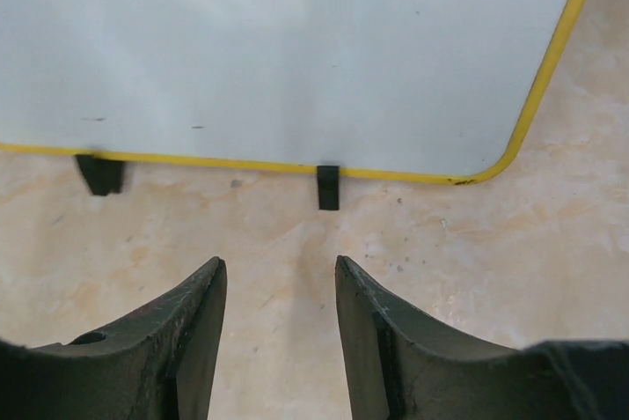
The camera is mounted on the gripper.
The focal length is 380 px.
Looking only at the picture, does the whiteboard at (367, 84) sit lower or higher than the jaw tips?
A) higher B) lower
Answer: A
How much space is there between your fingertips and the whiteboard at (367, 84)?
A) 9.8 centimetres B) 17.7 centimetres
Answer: A
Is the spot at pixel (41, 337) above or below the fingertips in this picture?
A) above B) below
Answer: B
